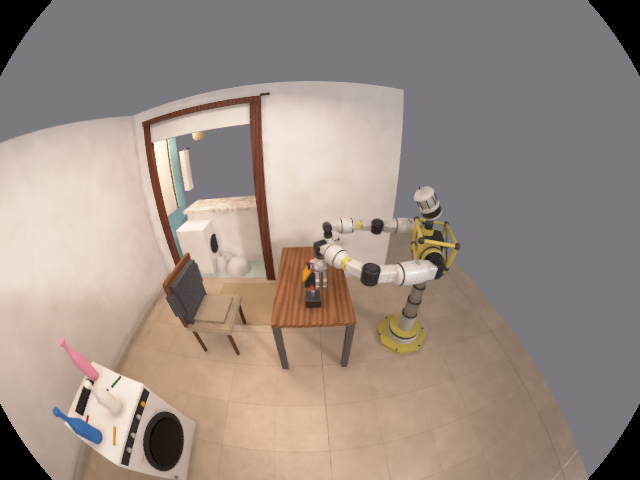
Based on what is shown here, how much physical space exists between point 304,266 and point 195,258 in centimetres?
203.8

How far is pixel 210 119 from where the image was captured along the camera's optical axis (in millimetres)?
2041

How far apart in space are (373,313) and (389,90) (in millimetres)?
2726

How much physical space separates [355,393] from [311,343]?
29.43 inches

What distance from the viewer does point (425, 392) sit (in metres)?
1.565

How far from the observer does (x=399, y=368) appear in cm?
185.5

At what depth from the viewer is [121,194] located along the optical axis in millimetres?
1893

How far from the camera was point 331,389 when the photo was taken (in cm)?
169.9

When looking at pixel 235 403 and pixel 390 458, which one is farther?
pixel 235 403

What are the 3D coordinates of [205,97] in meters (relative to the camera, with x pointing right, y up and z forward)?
(-1.337, 1.664, 1.899)

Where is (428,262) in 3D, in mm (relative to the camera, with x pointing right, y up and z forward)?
(748, -155, 1360)

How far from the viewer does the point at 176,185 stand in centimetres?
326.3

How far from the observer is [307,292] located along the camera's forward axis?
173.1 cm

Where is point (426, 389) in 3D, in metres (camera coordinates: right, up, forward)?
(1.046, -1.468, 1.592)

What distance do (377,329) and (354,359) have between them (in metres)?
0.481

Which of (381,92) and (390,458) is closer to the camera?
(390,458)

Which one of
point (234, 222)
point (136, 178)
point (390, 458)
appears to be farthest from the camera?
point (234, 222)

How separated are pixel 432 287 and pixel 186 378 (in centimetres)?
345.2

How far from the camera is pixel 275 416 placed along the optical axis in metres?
1.431

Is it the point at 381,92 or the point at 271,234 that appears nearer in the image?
the point at 381,92

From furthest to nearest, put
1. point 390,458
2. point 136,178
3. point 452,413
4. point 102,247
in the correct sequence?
1. point 136,178
2. point 102,247
3. point 452,413
4. point 390,458

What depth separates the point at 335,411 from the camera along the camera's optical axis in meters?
1.494

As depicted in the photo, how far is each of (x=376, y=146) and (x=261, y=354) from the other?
2681 mm
